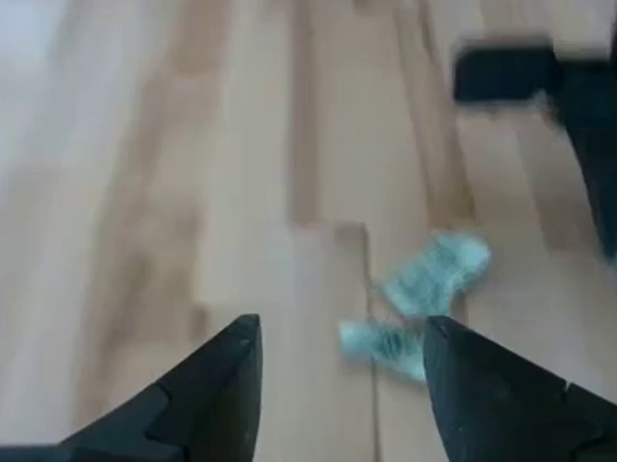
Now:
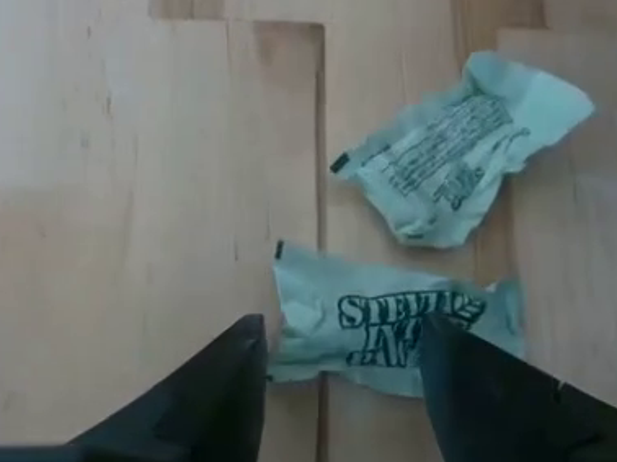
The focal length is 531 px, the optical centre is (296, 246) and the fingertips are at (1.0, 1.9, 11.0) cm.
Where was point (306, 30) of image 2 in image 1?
[357, 229]
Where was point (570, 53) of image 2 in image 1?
[492, 231]
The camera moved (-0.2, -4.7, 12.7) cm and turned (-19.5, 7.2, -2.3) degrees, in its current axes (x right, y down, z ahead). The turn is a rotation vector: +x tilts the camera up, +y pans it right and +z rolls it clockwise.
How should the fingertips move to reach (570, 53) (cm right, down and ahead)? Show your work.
Match in image 1: (492, 231)
Lens distortion: small
With the camera's turn undone = (492, 231) rotated by (19.5, -7.2, 2.3) degrees = (433, 52)
Disparity in x = 433 - 570 = -137 px
Pixels from centre = 433 - 296 = 137 px
Depth = (focal length * move right - pixels from centre * move ahead) / disparity = (531 * (-0.2) - 137 * 12.7) / (-137) = (-106.2 - 1739.9) / (-137) = -1846.1 / (-137) = 13.5 cm
Right of the camera = (x - centre x) * depth / focal length = (570 - 296) * 13.5 / 531 = 7.0 cm
Down from the camera = (y - centre y) * depth / focal length = (53 - 246) * 13.5 / 531 = -4.9 cm
From the fingertips = (right, down, depth) - fingertips = (7.0, -4.9, 13.5) - (1.0, 1.9, 11.0) = (6.0, -6.8, 2.5) cm
Between the fingers? no
